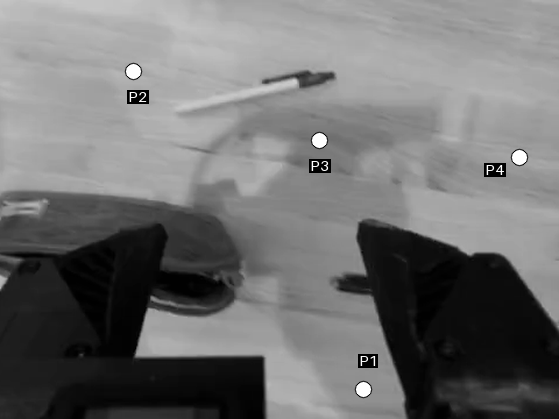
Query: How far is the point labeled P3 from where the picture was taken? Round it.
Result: About 15 inches from the camera.
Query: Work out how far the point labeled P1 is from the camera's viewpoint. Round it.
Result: It's 16 inches away.
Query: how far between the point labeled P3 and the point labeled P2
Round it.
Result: The distance is about 7 inches.
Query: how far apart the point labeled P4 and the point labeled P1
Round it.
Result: My estimate is 10 inches.
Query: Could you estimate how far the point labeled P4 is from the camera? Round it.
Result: The camera is 16 inches from the point labeled P4.
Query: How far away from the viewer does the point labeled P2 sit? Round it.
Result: 15 inches from the camera.
